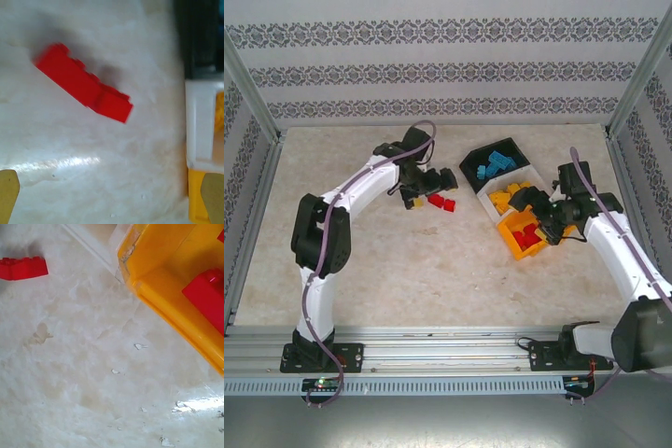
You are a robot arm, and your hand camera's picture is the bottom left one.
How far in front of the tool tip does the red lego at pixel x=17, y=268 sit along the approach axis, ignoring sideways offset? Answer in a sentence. Only counting the approach direction, the red lego at pixel x=17, y=268 is forward of the fingertip plane by 23.7 centimeters.
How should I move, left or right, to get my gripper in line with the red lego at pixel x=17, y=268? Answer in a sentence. To reach the red lego at pixel x=17, y=268, the hand has to go left.
